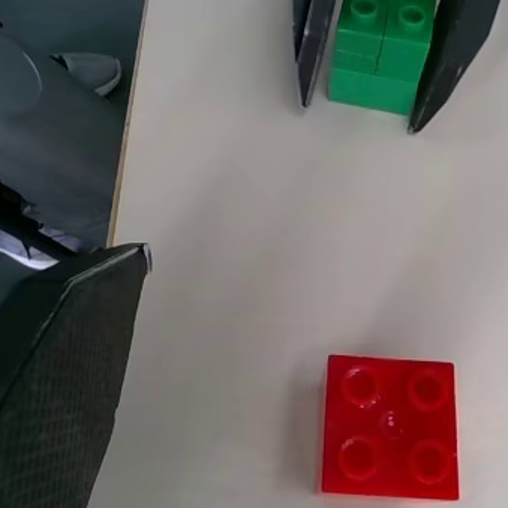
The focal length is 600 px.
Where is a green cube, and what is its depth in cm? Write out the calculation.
Position in the image: (406, 44)
Edge pixels: (387, 21), (431, 30)
Apparent span = √((431 − 387)² + (30 − 21)²) = 45 px
Real span ≈ 1.5 cm
Distance from the camera = focal length × real span / apparent span = 600 × 1.5 / 45 = 20.0 cm
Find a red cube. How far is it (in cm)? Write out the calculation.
Position in the image: (390, 406)
Edge pixels: (389, 495), (397, 360)
Apparent span = √((397 − 389)² + (495 − 360)²) = 135 px
Real span ≈ 3.1 cm
Distance from the camera = focal length × real span / apparent span = 600 × 3.1 / 135 = 13.8 cm
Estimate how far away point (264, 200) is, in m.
0.202
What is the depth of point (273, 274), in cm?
18.9
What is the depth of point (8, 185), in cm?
38.4
